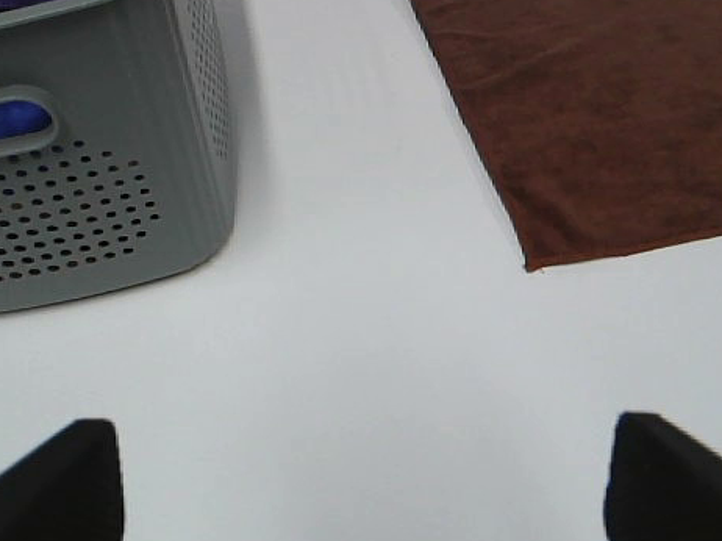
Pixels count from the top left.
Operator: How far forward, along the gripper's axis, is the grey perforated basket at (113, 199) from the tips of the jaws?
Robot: 0.294 metres
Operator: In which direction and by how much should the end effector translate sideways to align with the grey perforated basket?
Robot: left: 0.127 metres
